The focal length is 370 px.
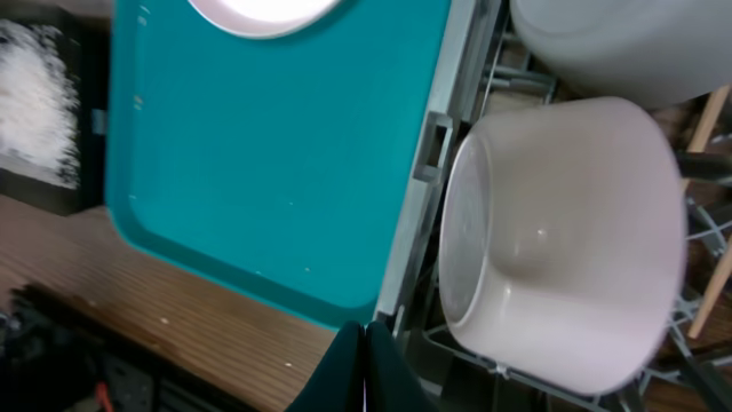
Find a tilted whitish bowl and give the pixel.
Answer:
(562, 239)

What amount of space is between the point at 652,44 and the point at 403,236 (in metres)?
0.115

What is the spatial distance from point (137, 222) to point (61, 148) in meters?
0.129

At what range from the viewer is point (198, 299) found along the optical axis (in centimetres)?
35.6

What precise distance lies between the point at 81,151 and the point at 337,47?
265 mm

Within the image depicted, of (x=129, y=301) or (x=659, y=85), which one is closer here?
(x=659, y=85)

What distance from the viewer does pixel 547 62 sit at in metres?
0.160

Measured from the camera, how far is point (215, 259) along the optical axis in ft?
1.112

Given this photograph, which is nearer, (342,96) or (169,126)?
(342,96)

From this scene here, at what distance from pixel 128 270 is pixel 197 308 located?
3.79 inches

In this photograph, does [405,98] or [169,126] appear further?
[169,126]

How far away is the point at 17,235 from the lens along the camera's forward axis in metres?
0.458

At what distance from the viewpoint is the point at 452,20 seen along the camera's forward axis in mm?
148

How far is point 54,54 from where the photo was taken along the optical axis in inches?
14.88

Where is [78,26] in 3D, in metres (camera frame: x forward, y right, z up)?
(0.345, -0.267, 0.167)

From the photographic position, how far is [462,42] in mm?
147

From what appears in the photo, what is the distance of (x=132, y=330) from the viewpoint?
0.400 m

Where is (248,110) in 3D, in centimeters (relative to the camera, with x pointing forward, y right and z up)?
(30.4, -9.3, 7.7)
